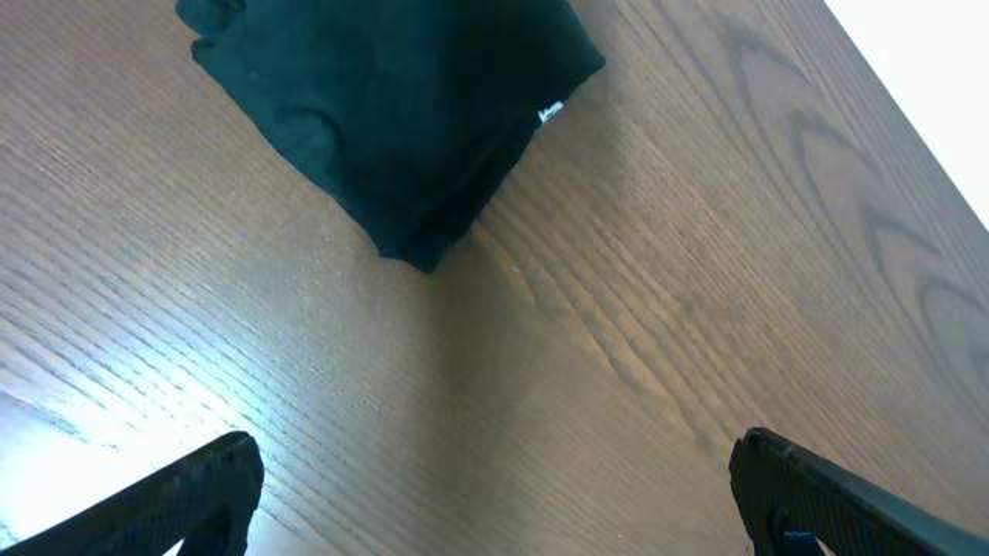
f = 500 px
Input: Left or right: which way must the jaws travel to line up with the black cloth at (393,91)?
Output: left
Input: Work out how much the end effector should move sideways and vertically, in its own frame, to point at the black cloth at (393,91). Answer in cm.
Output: left: 5.2, then up: 4.6
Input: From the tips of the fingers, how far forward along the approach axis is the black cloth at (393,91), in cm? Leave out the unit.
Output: 19.7
